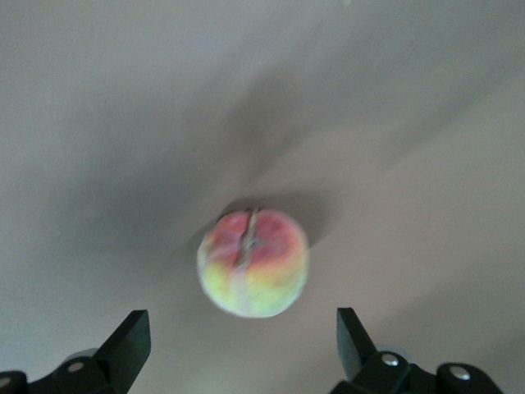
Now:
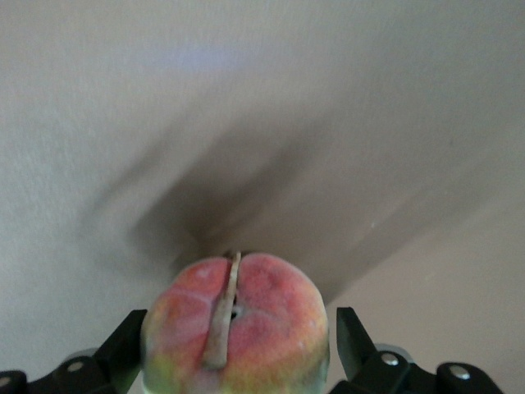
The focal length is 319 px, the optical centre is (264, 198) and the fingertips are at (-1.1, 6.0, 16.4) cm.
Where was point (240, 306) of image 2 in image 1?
[257, 238]
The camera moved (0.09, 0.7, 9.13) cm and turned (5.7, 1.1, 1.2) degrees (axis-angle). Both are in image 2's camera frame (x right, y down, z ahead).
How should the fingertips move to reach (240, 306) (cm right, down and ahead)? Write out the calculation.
Match in image 1: (257, 238)
Lens distortion: small
Corrected for the turn = (257, 238) rotated by (-5.7, -1.1, -1.2) degrees = (252, 271)
Parallax in y = 271 − 306 = -35 px
Pixels from centre = 271 − 198 = 73 px
Depth = (focal length × move down − pixels from centre × move ahead) / parallax = (319 × 0.7 − 73 × 9.13) / (-35) = (223.3 − 666.49) / (-35) = -443.19 / (-35) = 12.7 cm
Right of the camera = (x − centre x) × depth / focal length = (240 − 264) × 12.7 / 319 = -1.0 cm
Down from the camera = (y − centre y) × depth / focal length = (306 − 198) × 12.7 / 319 = 4.3 cm
Offset = (right, down, depth) − fingertips = (-1.0, 4.3, 12.7) − (-1.1, 6.0, 16.4) = (0.1, -1.7, -3.7) cm
Is that point where the fingertips would close? no
